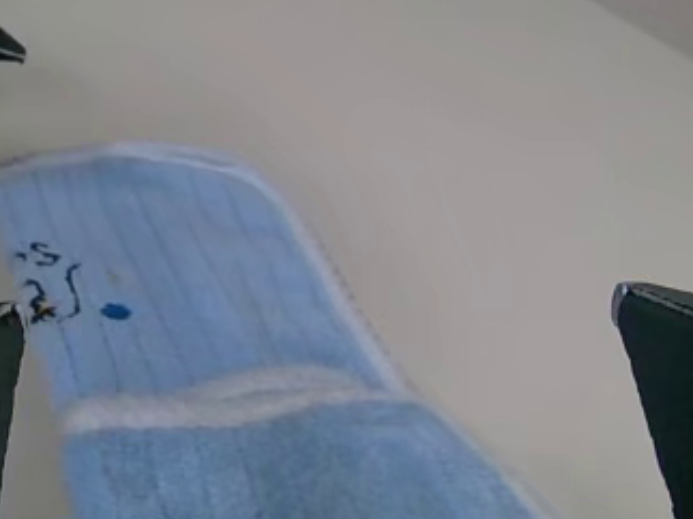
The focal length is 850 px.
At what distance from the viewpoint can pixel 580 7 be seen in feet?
1.981

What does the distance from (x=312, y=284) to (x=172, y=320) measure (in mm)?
57

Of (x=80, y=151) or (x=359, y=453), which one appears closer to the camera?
(x=359, y=453)

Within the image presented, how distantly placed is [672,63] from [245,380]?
39.9cm

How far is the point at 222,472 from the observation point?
9.21 inches

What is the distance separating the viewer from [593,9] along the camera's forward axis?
1.980 ft

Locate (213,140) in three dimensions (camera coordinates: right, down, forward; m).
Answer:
(-0.060, -0.054, 0.383)

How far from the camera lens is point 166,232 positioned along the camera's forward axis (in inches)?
12.59

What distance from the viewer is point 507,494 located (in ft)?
0.801

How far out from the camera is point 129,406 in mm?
250

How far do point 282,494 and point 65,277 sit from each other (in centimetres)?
11.9

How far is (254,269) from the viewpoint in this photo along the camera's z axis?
313 millimetres

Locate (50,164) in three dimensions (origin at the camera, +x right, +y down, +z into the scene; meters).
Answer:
(-0.125, -0.041, 0.350)

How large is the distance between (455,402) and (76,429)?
0.119m

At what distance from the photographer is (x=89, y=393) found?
253 millimetres

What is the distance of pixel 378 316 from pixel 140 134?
0.484ft

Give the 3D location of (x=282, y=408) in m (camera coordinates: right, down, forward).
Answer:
(-0.020, 0.046, 0.259)

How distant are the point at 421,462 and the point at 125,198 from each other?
0.533 feet

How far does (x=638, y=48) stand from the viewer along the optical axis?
56.1 centimetres
